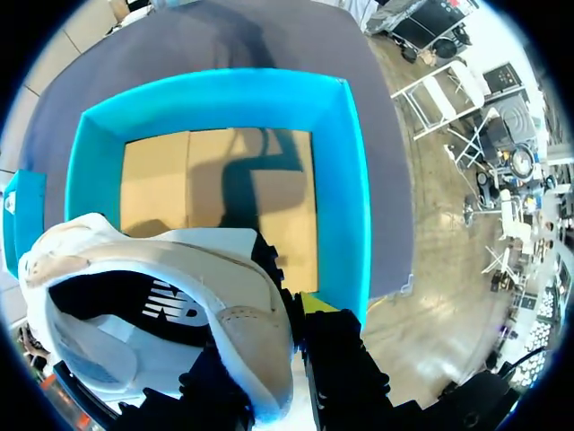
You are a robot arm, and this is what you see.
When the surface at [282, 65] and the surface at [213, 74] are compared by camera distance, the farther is the surface at [282, 65].
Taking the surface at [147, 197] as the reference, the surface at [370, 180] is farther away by 7.9 cm.
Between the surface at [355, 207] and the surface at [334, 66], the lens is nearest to the surface at [355, 207].
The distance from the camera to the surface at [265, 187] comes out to 29.7 cm.
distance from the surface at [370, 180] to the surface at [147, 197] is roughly 41.0 cm
